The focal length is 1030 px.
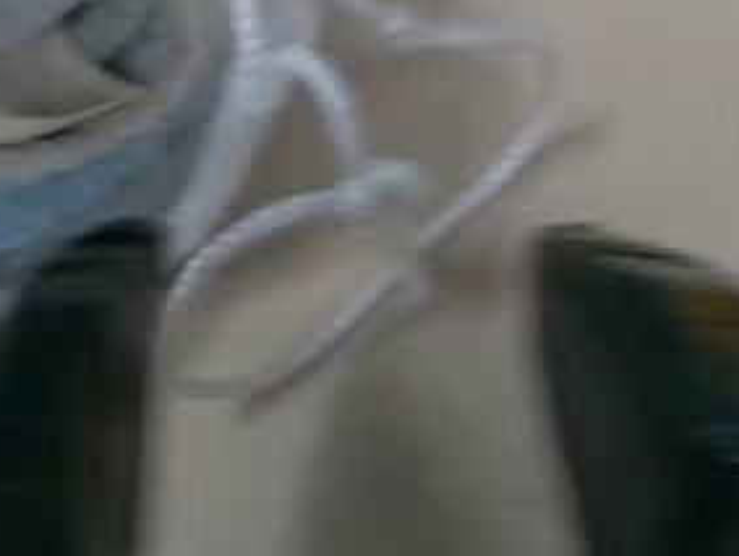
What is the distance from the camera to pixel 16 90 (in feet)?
0.378

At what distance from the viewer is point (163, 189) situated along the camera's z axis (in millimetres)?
132

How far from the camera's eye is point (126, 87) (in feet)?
0.400

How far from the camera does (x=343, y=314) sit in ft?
0.444

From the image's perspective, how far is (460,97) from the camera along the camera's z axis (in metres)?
0.156

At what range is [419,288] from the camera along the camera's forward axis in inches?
5.39

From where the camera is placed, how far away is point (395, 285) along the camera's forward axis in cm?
13.7

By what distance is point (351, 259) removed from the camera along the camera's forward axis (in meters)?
0.140

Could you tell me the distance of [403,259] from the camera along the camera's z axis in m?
0.139
